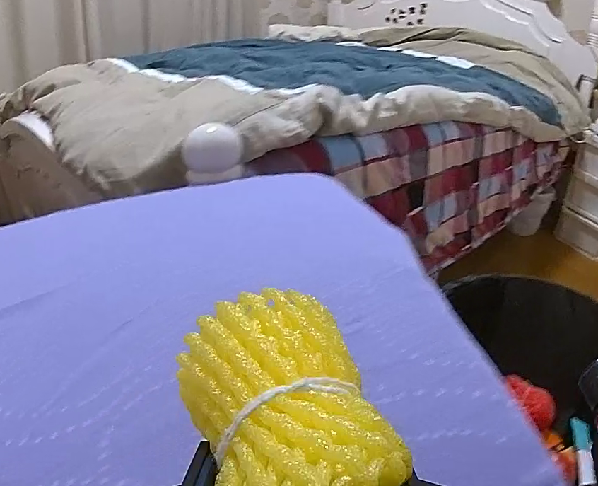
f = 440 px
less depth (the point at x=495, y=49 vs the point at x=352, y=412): point at x=352, y=412
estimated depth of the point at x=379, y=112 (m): 0.65
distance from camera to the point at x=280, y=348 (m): 0.10
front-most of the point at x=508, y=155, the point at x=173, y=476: point at x=173, y=476
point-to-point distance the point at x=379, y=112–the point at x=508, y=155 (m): 0.62
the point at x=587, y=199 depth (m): 1.53
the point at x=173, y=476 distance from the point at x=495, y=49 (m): 1.94
